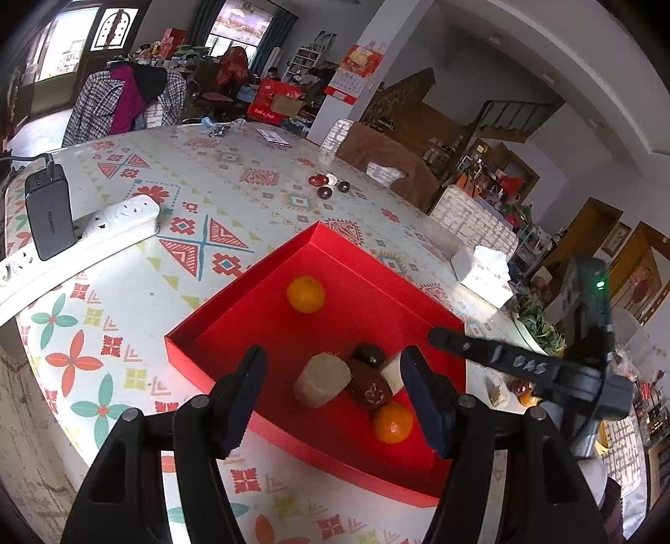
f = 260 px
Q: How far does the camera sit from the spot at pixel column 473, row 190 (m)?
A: 2.42
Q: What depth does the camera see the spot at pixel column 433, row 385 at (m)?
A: 0.08
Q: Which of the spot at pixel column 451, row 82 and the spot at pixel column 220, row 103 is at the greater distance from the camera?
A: spot at pixel column 451, row 82
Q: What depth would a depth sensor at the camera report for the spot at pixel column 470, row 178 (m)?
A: 2.35
